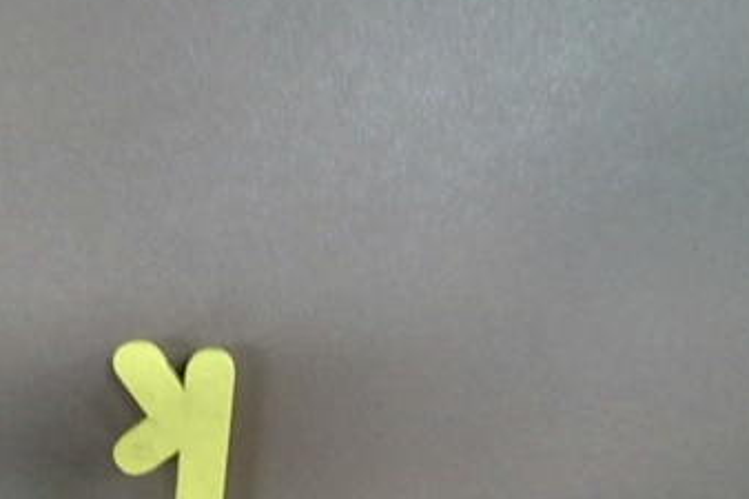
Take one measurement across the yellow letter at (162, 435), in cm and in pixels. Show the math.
True size ≈ 1.9 cm
Edge pixels: (122, 435), (229, 435)
Size in pixels = 229 − 122 = 107 px
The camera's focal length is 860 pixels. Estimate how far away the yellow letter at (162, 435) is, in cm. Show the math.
Depth = focal length × true size ÷ size in pixels = 860 × 1.9 ÷ 107 = 15.3 cm
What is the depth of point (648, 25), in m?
0.152
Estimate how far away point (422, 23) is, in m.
0.153
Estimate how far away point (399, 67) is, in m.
0.154
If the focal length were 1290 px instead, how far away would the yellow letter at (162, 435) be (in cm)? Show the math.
Depth = focal length × true size ÷ size in pixels = 1290 × 1.9 ÷ 107 = 22.9 cm
